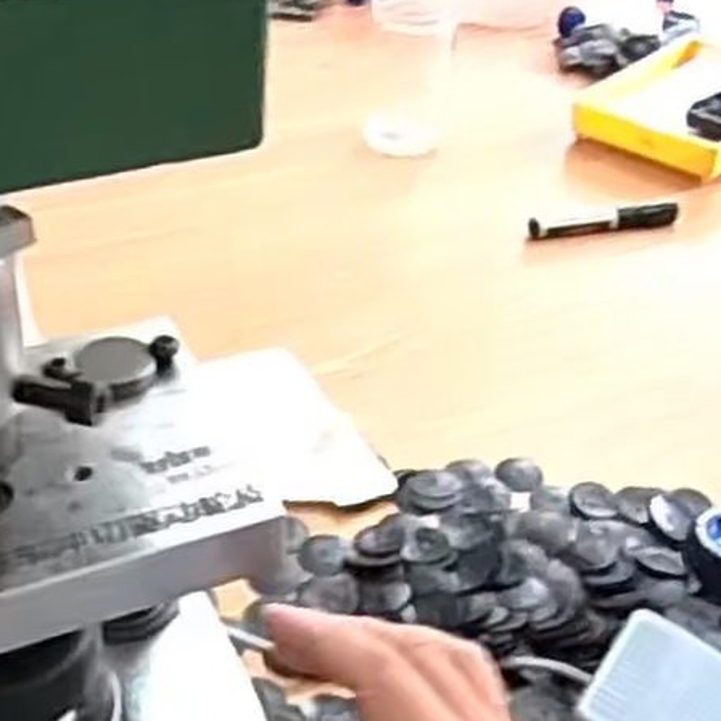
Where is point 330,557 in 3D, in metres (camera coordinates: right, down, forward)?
(-0.016, 0.107, 0.666)

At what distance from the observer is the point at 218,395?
0.748 m

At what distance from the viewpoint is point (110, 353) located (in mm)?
361

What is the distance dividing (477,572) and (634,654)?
0.106 m

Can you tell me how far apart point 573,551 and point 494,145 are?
56.5 centimetres

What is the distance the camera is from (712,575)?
2.161 ft

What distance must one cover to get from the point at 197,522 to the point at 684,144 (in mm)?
851

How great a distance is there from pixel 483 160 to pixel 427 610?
0.614 m

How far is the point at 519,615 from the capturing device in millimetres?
626

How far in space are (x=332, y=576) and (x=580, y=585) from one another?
0.134 m

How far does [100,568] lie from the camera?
0.301 meters

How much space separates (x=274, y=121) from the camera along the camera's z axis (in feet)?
3.660

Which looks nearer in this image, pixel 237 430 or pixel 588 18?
pixel 237 430

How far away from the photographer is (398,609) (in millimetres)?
625

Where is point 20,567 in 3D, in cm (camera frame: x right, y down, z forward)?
(-8.2, 4.9, 29.5)

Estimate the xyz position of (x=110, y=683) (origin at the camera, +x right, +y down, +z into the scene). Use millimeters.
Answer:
(-76, 97, 373)

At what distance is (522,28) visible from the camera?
1.406m

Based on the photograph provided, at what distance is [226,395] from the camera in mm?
751

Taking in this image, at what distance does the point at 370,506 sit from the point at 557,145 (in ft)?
1.849
